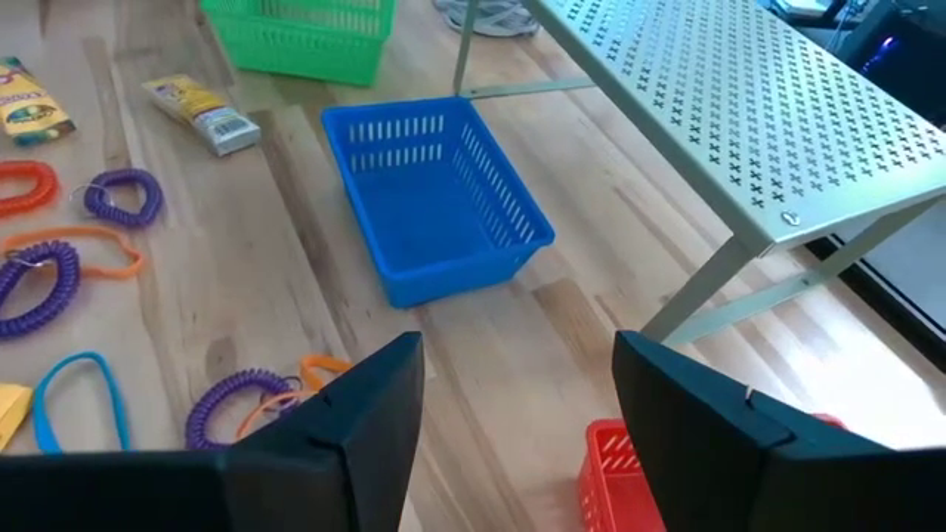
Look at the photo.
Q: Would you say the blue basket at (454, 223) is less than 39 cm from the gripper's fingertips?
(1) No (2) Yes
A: 2
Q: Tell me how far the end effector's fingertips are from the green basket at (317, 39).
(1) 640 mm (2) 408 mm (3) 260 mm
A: 2
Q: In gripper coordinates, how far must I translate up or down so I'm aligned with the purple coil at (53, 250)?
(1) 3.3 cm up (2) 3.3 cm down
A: 2
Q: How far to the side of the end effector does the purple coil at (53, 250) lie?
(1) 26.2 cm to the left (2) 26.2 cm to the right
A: 1
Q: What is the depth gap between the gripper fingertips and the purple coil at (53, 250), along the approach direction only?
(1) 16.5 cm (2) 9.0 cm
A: 1
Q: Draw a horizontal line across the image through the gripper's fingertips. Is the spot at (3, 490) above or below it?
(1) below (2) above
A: 1
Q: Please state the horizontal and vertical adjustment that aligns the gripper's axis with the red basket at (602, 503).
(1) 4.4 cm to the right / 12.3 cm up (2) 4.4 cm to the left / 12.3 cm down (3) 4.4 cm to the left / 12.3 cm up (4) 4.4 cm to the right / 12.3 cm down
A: 4
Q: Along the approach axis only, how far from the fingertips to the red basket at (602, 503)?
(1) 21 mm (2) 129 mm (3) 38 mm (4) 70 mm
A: 4
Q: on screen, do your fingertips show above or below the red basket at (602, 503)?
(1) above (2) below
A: 1
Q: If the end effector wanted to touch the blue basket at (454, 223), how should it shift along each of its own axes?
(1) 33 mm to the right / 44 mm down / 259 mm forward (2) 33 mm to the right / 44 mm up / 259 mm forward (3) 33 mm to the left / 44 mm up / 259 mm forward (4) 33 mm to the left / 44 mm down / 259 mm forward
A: 4
